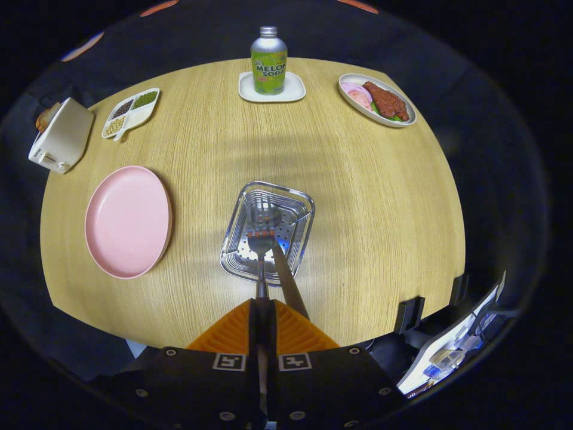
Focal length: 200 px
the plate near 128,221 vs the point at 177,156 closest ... The plate near 128,221
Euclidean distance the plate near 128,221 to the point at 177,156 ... 15.9 cm
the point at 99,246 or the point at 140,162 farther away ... The point at 140,162
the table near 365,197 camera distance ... 30.0 cm
